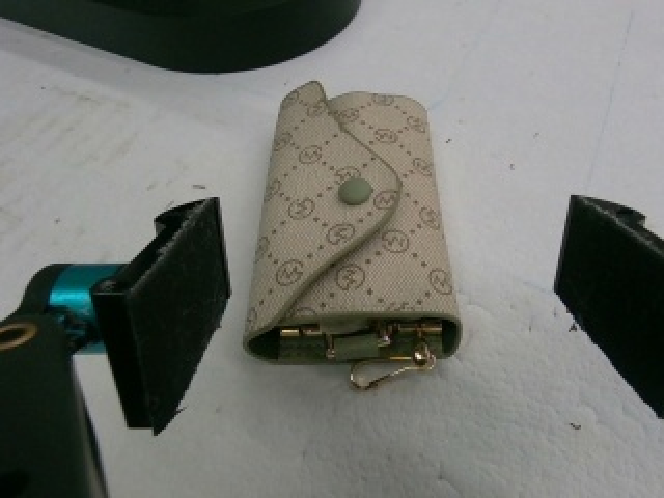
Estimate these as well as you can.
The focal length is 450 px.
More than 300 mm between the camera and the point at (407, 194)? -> no
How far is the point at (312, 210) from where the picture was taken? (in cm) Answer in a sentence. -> The z-distance from the camera to the point at (312, 210) is 13.8 cm.
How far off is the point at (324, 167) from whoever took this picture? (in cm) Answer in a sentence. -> The point at (324, 167) sits 14.9 cm from the camera.
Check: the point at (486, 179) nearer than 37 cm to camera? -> yes
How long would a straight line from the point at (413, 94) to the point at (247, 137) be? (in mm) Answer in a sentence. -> Going straight from the point at (413, 94) to the point at (247, 137) covers 81 mm.
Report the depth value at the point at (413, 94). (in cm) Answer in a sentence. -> In this image, the depth of the point at (413, 94) is roughly 21.3 cm.
